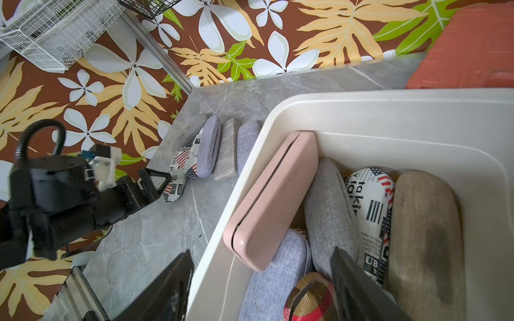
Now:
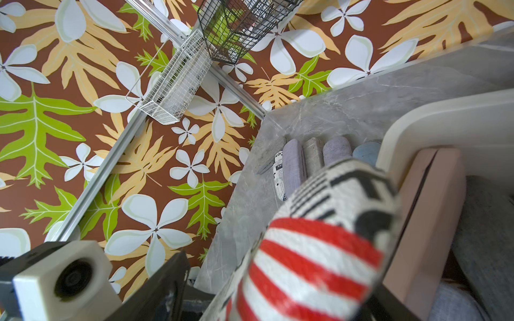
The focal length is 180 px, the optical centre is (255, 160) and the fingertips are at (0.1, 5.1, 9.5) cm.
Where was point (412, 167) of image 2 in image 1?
[283, 144]
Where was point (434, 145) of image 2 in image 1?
[301, 129]
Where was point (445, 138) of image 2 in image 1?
[307, 124]
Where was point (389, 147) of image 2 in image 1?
[268, 126]
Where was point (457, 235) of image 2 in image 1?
[306, 197]
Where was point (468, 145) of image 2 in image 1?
[319, 131]
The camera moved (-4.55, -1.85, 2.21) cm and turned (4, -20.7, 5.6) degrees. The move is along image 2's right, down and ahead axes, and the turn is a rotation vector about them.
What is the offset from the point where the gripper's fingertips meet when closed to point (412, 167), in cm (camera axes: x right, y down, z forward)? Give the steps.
Same point in image 1: (283, 144)
Lens distortion: small
Corrected for the turn = (283, 144) rotated by (-4, 20.7, -5.6) degrees = (355, 149)
Disparity in x = 355 - 412 = -57 px
Pixels from centre = 355 - 255 = 100 px
Depth = (focal length × move right - pixels from centre × move ahead) / disparity = (180 × (-4.55) - 100 × 2.21) / (-57) = (-819 - 221) / (-57) = -1040 / (-57) = 18.2 cm
Right of the camera = (x - centre x) × depth / focal length = (412 - 255) × 18.2 / 180 = 15.9 cm
Down from the camera = (y - centre y) × depth / focal length = (167 - 160) × 18.2 / 180 = 0.7 cm
Offset = (right, down, depth) - fingertips = (15.9, 0.7, 18.2) - (0.1, 5.1, 9.5) = (15.8, -4.4, 8.7) cm
Is that point where the fingertips would close? no
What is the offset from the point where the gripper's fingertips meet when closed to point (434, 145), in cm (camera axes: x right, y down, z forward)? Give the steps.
Same point in image 1: (301, 129)
Lens distortion: small
Corrected for the turn = (301, 129) rotated by (-4, 20.7, -5.6) degrees = (377, 129)
Disparity in x = 377 - 434 = -57 px
Pixels from centre = 377 - 255 = 122 px
Depth = (focal length × move right - pixels from centre × move ahead) / disparity = (180 × (-4.55) - 122 × 2.21) / (-57) = (-819 - 269.62) / (-57) = -1088.62 / (-57) = 19.1 cm
Right of the camera = (x - centre x) × depth / focal length = (434 - 255) × 19.1 / 180 = 19.0 cm
Down from the camera = (y - centre y) × depth / focal length = (145 - 160) × 19.1 / 180 = -1.6 cm
Offset = (right, down, depth) - fingertips = (19.0, -1.6, 19.1) - (0.1, 5.1, 9.5) = (18.9, -6.7, 9.6) cm
Is that point where the fingertips would close? no
